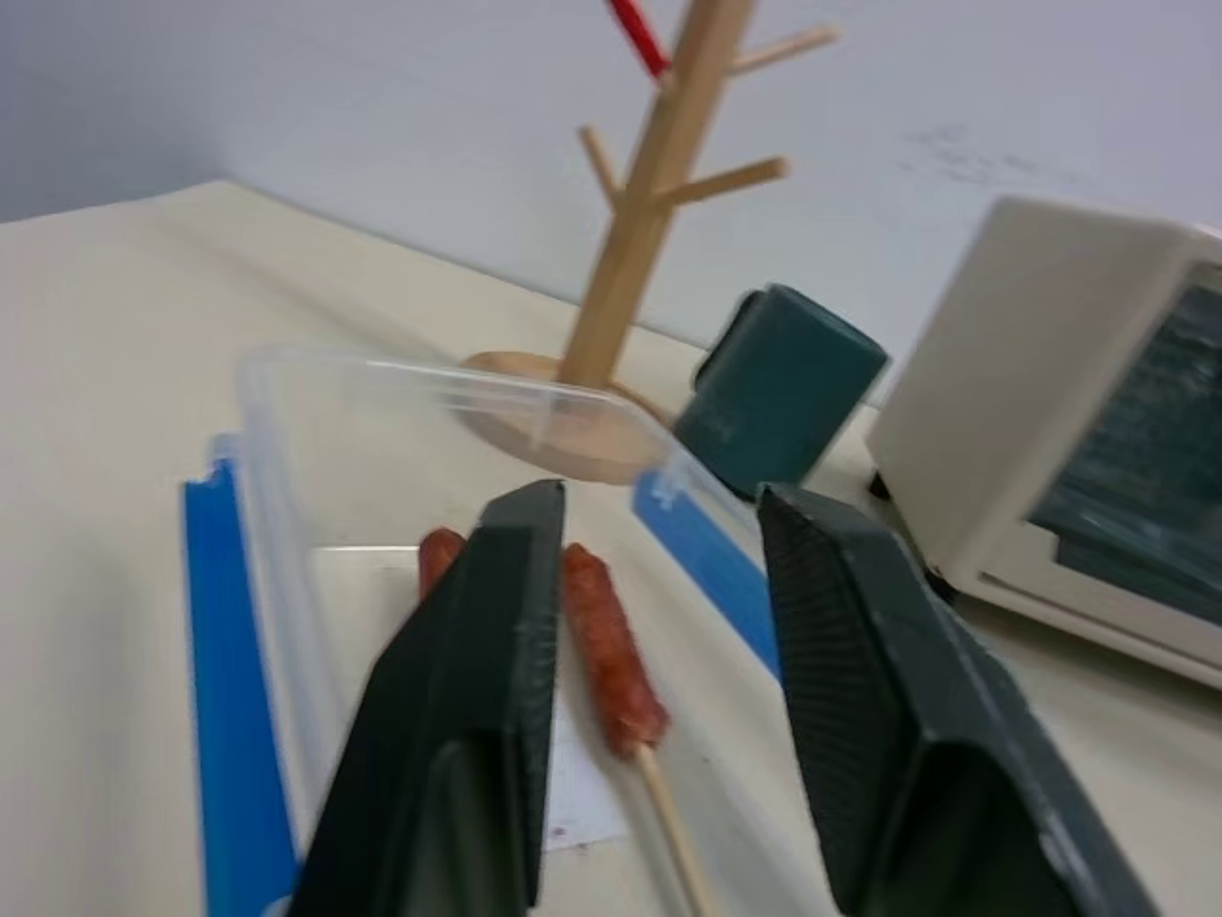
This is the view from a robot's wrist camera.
So if the wooden skewer seen at [697, 889] were to go to where the sausage seen at [634, 717] is, what's that move in the camera's left/right, up/down and forward/back? (in inches) Use signs: + is right and up and forward. Return JSON. -> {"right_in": -0.5, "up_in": 1.1, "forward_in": 1.5}
Estimate the width of the sausage seen at [634, 717]: is it below 1.4 in? Return JSON. -> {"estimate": true}
